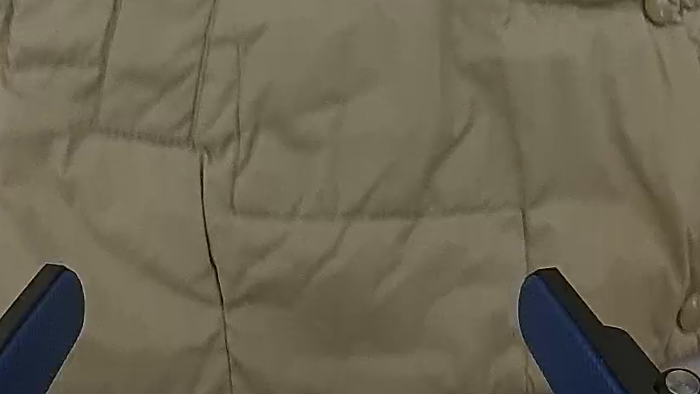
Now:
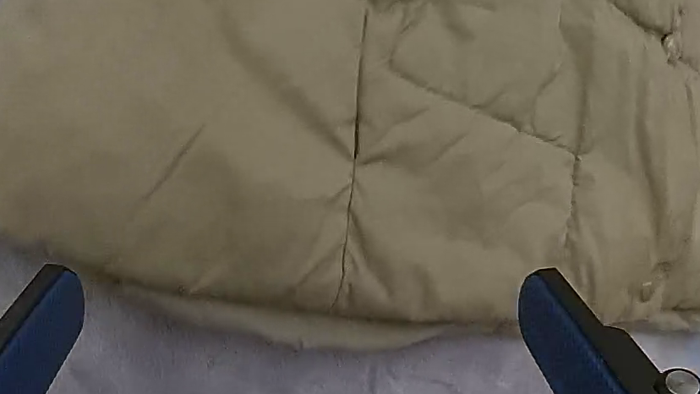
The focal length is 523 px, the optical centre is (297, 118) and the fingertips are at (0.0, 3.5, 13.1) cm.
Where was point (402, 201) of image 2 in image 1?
[280, 332]
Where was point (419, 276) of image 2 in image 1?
out of view
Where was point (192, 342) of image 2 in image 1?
out of view
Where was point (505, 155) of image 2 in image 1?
[400, 252]
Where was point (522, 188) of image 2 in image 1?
[436, 279]
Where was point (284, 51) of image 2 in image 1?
[136, 227]
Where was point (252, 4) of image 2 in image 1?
[101, 195]
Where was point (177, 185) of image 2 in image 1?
[73, 362]
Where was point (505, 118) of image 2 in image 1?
[390, 214]
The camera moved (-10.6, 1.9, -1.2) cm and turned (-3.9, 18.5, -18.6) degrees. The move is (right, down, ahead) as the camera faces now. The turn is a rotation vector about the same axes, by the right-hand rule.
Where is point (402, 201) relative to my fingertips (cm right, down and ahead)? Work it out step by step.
In image 1: (280, 332)
Lens distortion: small
Corrected for the turn = (280, 332) rotated by (3.9, -18.5, 18.6) degrees = (40, 262)
Shift in x = 40 - 402 = -362 px
Pixels from centre = 40 - 297 = -257 px
Depth = (focal length × move right - pixels from centre × move ahead) / shift = (523 × (-10.6) - (-257) × (-1.2)) / (-362) = (-5543.8 - 308.4) / (-362) = -5852.2 / (-362) = 16.2 cm
Right of the camera ≈ 3.4 cm
Down from the camera ≈ 2.6 cm
Offset = (right, down, depth) - fingertips = (3.4, 2.6, 16.2) - (0.0, 3.5, 13.1) = (3.4, -0.9, 3.1) cm
Would closing now pinch that exact spot? no
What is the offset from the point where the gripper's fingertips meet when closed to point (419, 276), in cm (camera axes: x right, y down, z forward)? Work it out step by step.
In image 1: out of view, so can't triangulate
Depth by eye ≈ 15.6 cm
Right of the camera ≈ 3.9 cm
Down from the camera ≈ 5.0 cm
Offset = (right, down, depth) - fingertips = (3.9, 5.0, 15.6) - (0.0, 3.5, 13.1) = (3.9, 1.5, 2.5) cm
Would closing now pinch that exact spot? no
